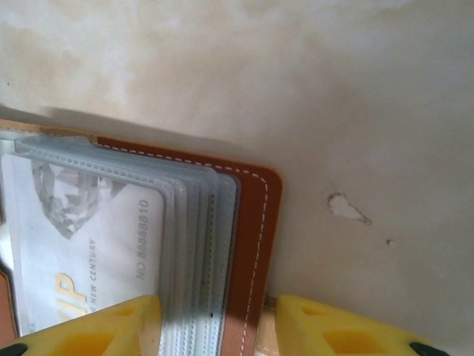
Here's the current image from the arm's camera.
Q: What's the forward offset of the card holder at pixel x=260, y=183 from the fingertips along the tool axis?
A: About 0.7 centimeters
Q: Tell me the up/down offset of the thin credit card at pixel x=86, y=230 relative to the end effector's line of sight in the wrist image.
A: Up: 2.2 centimeters
Q: How far should you strafe to line up with the card holder at pixel x=260, y=183?
A: Right: 1.1 centimeters
